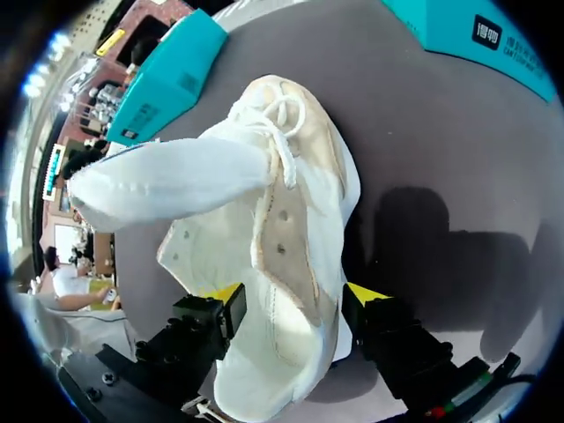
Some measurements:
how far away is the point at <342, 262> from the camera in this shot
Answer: approx. 6 inches
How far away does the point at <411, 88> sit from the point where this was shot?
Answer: approx. 5 inches
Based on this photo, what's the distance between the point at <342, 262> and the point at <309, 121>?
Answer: approx. 5 inches
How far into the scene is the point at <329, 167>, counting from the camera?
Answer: approx. 5 inches
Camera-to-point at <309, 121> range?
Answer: approx. 5 inches
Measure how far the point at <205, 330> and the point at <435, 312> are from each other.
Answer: approx. 7 inches
